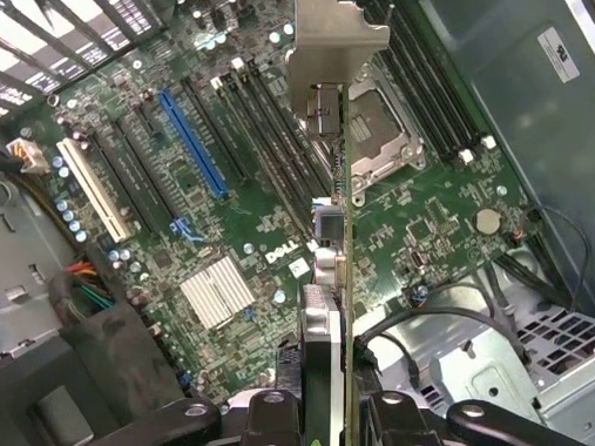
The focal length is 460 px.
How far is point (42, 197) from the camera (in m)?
0.347
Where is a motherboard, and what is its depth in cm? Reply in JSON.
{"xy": [187, 173], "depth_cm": 35.7}
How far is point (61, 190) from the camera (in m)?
0.353
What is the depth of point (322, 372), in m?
0.132
